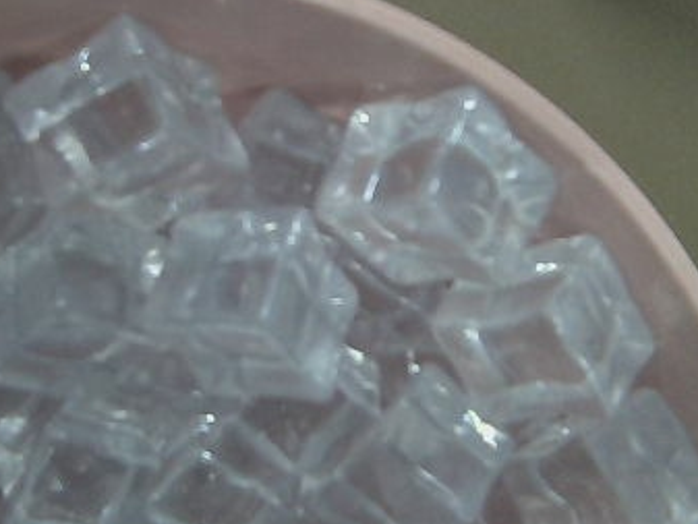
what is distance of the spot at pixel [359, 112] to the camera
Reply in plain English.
It's 139 mm away.

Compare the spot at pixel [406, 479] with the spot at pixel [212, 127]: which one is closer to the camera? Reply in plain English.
That would be the spot at pixel [212, 127].

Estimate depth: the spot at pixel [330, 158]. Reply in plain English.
The spot at pixel [330, 158] sits about 141 mm away.

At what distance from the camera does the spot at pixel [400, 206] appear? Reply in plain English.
136 mm.

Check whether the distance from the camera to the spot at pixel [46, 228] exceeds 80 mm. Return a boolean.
True

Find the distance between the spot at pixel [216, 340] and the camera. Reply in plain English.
Looks like 139 mm.

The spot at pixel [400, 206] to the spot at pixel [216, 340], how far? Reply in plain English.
About 33 mm, straight-line.

